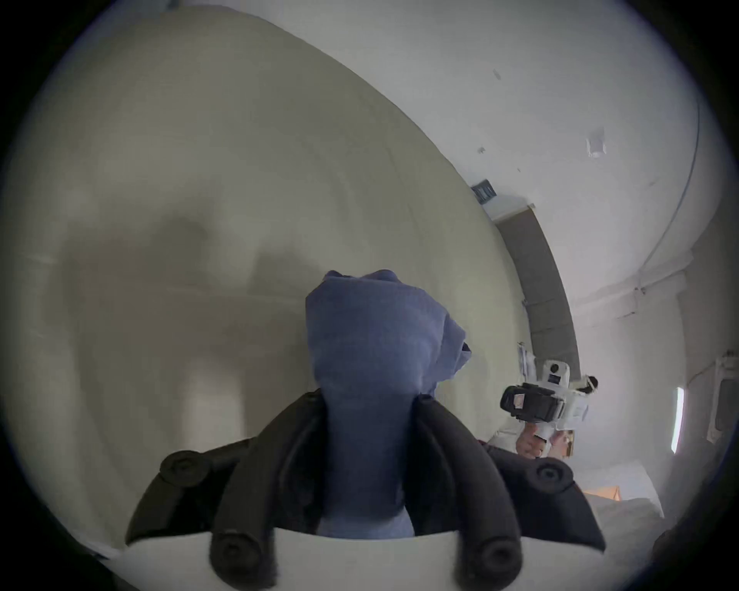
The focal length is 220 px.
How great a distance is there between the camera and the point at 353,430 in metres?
0.080

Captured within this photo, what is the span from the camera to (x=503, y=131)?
757mm

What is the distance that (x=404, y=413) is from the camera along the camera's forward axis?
0.084 meters

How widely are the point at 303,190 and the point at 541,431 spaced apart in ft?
1.602

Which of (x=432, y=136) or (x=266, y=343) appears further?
(x=432, y=136)

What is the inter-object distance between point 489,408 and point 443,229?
41.9 cm

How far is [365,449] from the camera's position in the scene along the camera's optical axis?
7.6 cm

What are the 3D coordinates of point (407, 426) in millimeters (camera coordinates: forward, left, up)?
(82, -16, -56)

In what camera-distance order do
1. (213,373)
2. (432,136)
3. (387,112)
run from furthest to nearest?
(432,136) → (387,112) → (213,373)

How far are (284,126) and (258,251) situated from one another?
7.63 inches

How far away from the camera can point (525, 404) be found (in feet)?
0.728

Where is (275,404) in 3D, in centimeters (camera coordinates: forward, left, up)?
(13.5, 6.8, -7.8)

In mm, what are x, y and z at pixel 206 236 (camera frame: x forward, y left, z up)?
(129, 122, 45)

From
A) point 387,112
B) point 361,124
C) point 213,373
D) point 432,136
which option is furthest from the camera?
point 432,136

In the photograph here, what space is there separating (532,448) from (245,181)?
537 millimetres

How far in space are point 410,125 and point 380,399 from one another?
3.312 feet

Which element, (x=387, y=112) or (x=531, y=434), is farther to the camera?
(x=387, y=112)

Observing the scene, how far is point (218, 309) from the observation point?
0.414ft

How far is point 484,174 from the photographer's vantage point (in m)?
1.045

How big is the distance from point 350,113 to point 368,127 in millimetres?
54

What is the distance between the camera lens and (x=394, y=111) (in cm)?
66.1

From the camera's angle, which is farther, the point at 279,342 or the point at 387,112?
the point at 387,112

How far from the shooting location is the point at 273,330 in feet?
0.495
